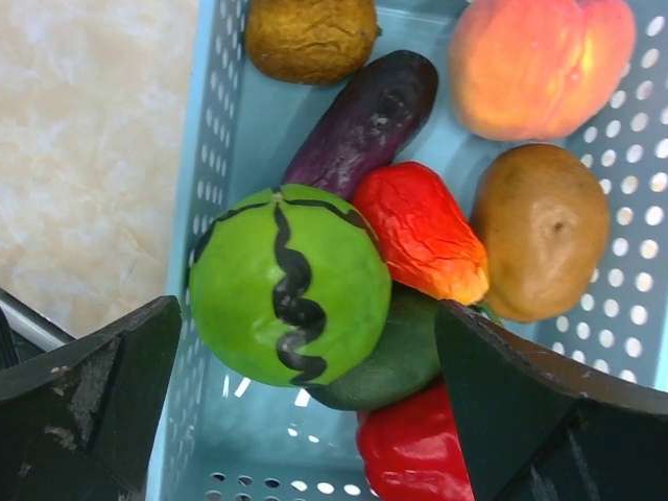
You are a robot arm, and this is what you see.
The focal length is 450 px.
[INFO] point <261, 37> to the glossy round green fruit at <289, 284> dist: 0.129 m
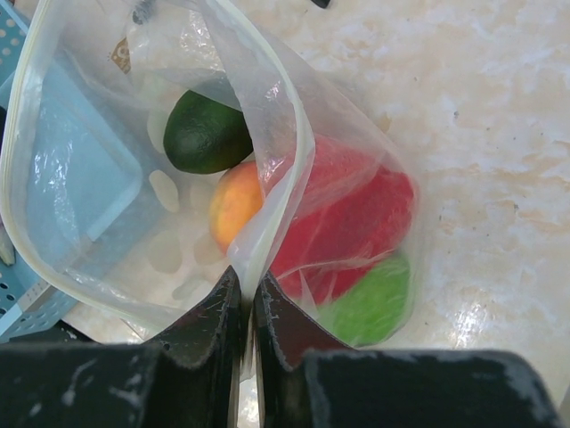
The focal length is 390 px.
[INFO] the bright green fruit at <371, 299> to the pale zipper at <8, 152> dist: 0.250 m
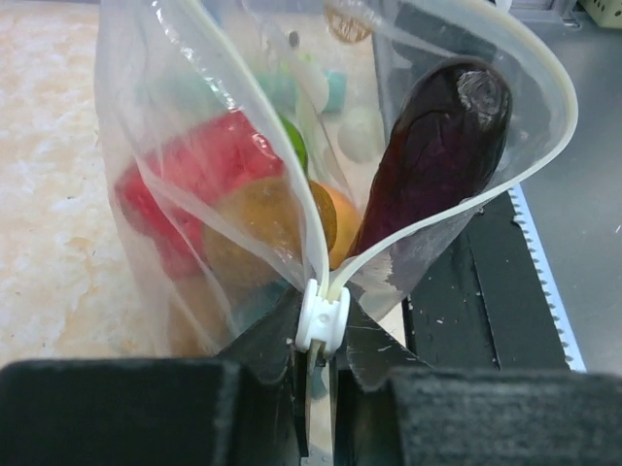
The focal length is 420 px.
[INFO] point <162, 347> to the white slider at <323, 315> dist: 0.242 m
